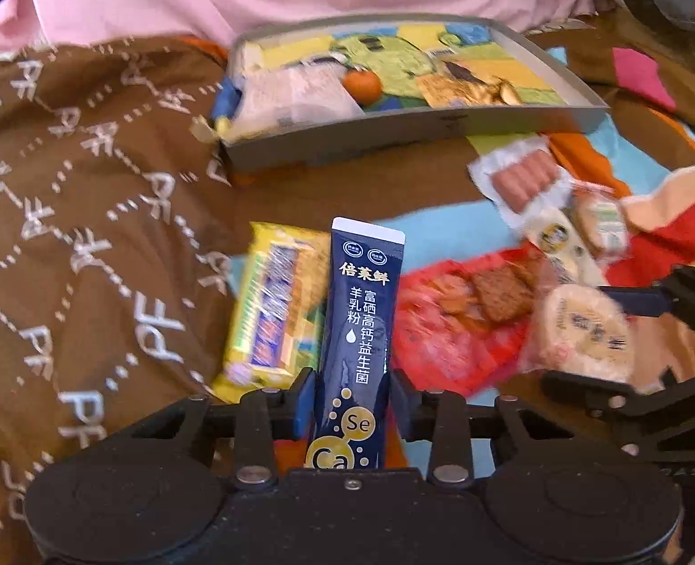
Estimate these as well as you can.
### From where the camera stands, is the yellow bar at 278,310 or the navy powder sachet at 360,328 closer?
the navy powder sachet

### At what distance from the camera does the surface at 306,395 appear? A rough figure will do. Say it as you would aloud.
twelve centimetres

### In this picture, how far from the camera is the surface at 453,286? A rough figure will do. Say it as you would aloud.
twenty centimetres

### Does the surface at 270,27 lie beyond 20 centimetres of the camera? Reply YES or NO.
YES

### In this picture, how far from the camera is the surface at 404,227? A rough figure will do. Say it as you would aloud.
twenty-one centimetres

### Of the surface at 565,260 and the surface at 625,302, is the latter farther from the camera? Reply YES or NO.
NO

